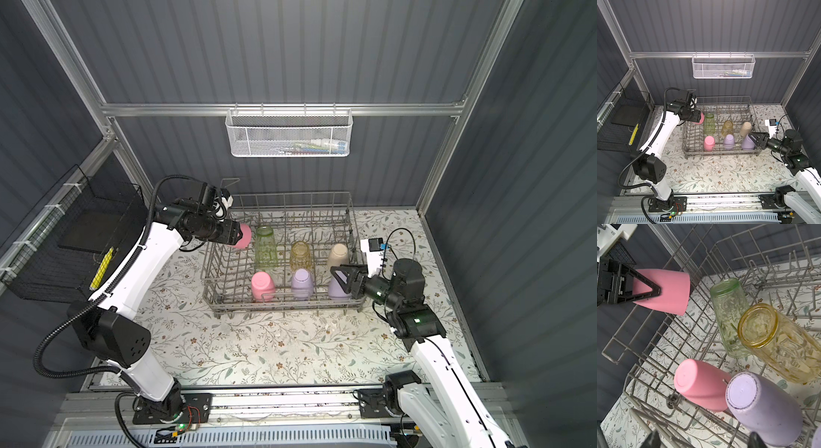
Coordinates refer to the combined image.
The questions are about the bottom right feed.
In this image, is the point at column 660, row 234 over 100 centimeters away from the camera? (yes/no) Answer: No.
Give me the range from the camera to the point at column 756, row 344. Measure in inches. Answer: About 10.1 inches.
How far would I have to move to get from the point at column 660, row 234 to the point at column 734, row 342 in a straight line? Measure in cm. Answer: About 64.7 centimeters.
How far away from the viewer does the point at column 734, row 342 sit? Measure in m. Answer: About 0.412 meters.
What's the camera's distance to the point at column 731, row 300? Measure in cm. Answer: About 36.9 centimeters.
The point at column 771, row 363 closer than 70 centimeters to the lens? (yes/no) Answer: Yes.
